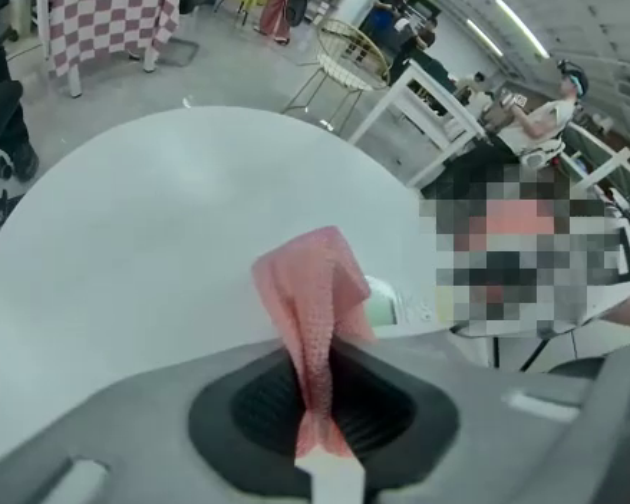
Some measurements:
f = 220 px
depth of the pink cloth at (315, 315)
~9.8 centimeters
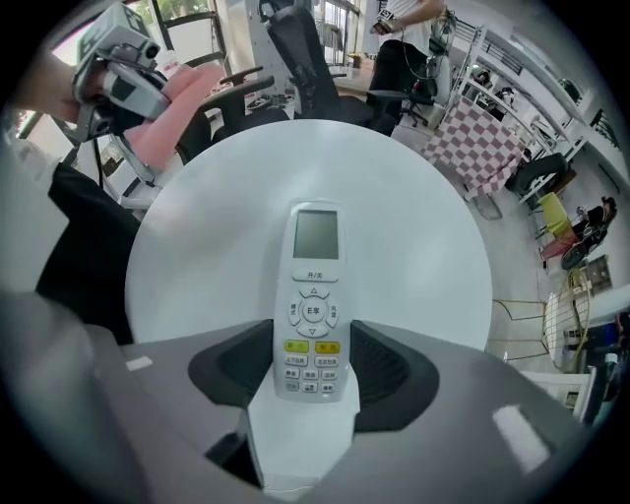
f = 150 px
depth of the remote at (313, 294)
~9.3 centimeters
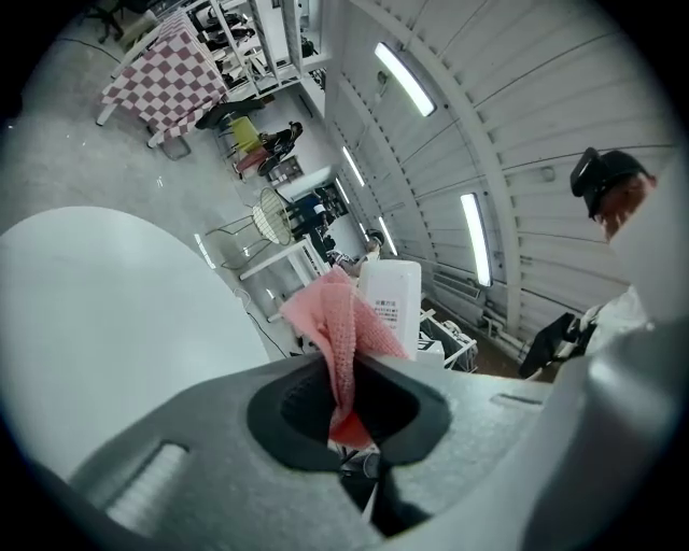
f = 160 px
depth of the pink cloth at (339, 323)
~9.7 centimeters
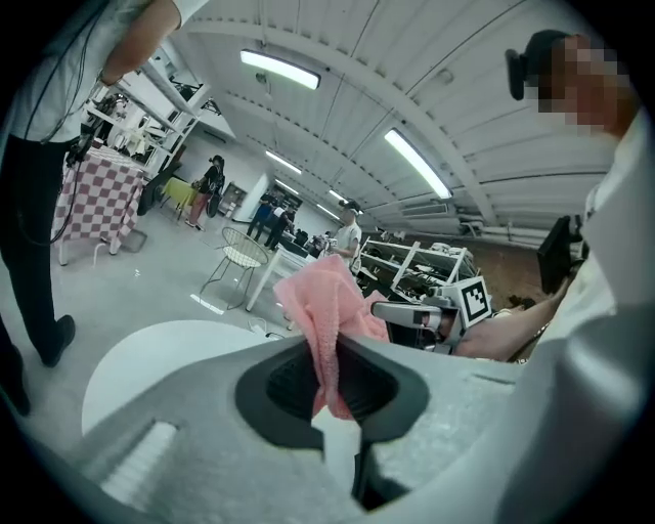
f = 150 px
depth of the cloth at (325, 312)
~9.7 centimeters
